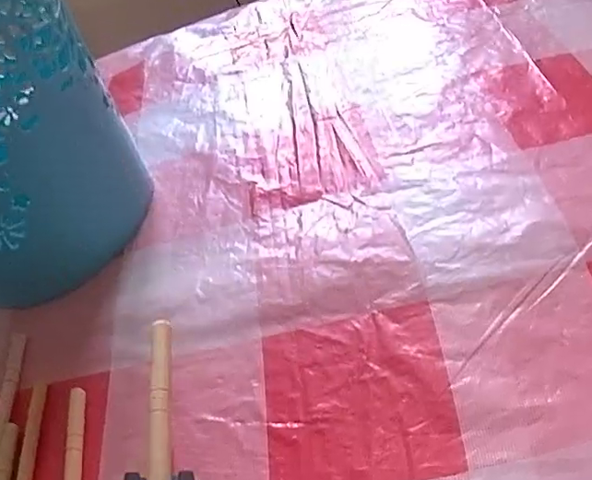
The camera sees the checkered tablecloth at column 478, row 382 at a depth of 0.152 m.
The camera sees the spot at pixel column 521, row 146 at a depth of 0.209 m.
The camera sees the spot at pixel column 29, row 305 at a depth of 0.220 m.
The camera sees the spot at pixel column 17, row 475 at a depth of 0.165 m.
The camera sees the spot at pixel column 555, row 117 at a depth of 0.215 m.
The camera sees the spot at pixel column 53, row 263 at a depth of 0.209 m.
